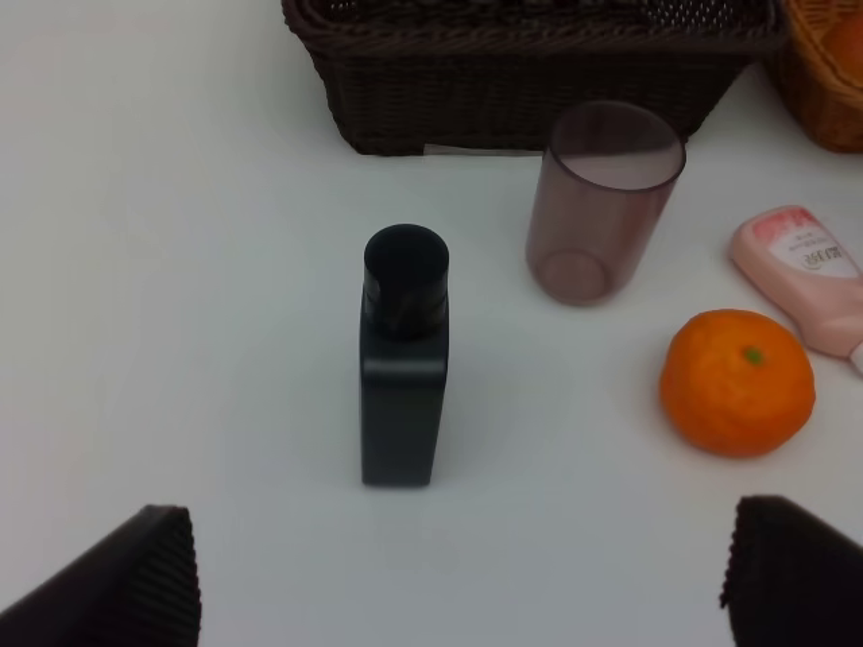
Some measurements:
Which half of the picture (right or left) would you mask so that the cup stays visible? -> left
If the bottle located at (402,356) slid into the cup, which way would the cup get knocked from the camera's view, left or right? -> right
